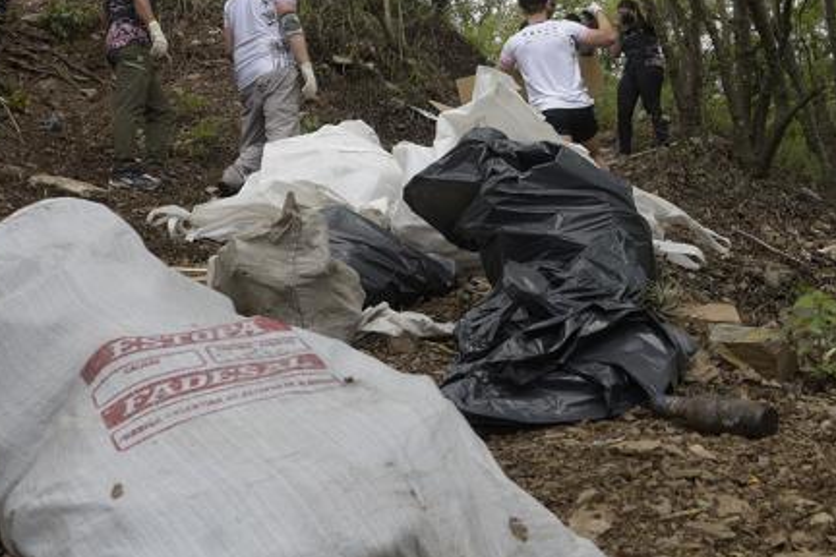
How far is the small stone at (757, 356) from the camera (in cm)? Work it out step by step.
Opposite edges: (709, 339), (795, 358)
Physical span ~ 26.2 cm
Span in the image = sqrt((795 - 709)**2 + (358 - 339)**2) = 88 px
Focal length ~ 1110 px
Depth = focal length * physical span / span in the image = 1110 * 26.2 / 88 = 330.5 cm
